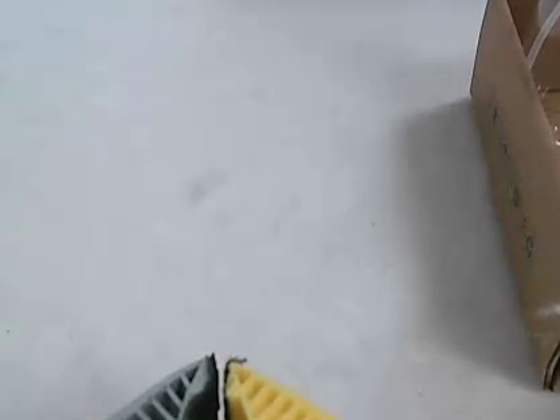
**Question:** Could you estimate how far the spot at (200, 69) is from the camera? Tell me briefly.
**Answer:** The depth is 395 millimetres.

**Question:** What distance separates the spot at (325, 160) from the spot at (51, 212)? Tell me briefly.
**Answer:** The distance is about 150 millimetres.

**Question:** Report the depth value at the spot at (55, 395). Tell me briefly.
**Answer:** Roughly 248 millimetres.

**Question:** Checking: how far is the spot at (416, 32) from my camera right now? Tell me briefly.
**Answer:** It's 398 millimetres away.

